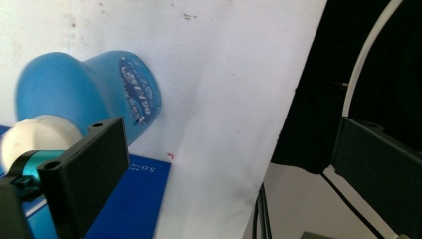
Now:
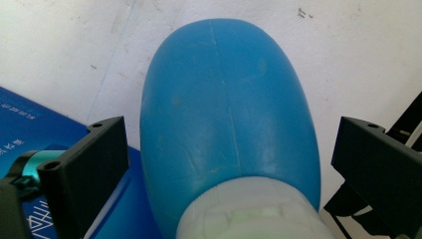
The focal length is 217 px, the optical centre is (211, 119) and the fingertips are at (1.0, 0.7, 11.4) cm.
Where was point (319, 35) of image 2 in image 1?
[208, 28]
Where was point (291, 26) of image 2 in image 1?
[183, 28]
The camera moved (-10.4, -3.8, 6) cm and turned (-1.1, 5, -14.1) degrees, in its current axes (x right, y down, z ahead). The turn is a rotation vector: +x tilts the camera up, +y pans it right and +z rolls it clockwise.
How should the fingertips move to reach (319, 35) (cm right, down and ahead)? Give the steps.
In image 1: (208, 28)
Lens distortion: small
With the camera's turn undone = (208, 28) rotated by (1.1, -5, 14.1) degrees = (212, 23)
Parallax in x = 212 - 319 = -107 px
Pixels from centre = 212 - 211 = 1 px
Depth = (focal length · move right - pixels from centre · move ahead) / parallax = (217 · (-10.4) - 1 · 6) / (-107) = (-2256.8 - 6) / (-107) = -2262.8 / (-107) = 21.1 cm
Right of the camera ≈ 10.6 cm
Down from the camera ≈ -8.3 cm
From the fingertips = (right, down, depth) - fingertips = (10.6, -8.3, 21.1) - (1.0, 0.7, 11.4) = (9.6, -9.0, 9.7) cm
Between the fingers? no
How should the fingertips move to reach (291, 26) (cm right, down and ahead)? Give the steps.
In image 1: (183, 28)
Lens distortion: small
With the camera's turn undone = (183, 28) rotated by (1.1, -5, 14.1) degrees = (188, 16)
Parallax in x = 188 - 291 = -103 px
Pixels from centre = 188 - 211 = -23 px
Depth = (focal length · move right - pixels from centre · move ahead) / parallax = (217 · (-10.4) - (-23) · 6) / (-103) = (-2256.8 - (-138)) / (-103) = -2118.8 / (-103) = 20.6 cm
Right of the camera = (x - centre x) · depth / focal length = (291 - 211) · 20.6 / 217 = 7.6 cm
Down from the camera = (y - centre y) · depth / focal length = (26 - 119) · 20.6 / 217 = -8.8 cm
From the fingertips = (right, down, depth) - fingertips = (7.6, -8.8, 20.6) - (1.0, 0.7, 11.4) = (6.6, -9.5, 9.2) cm
Between the fingers? no
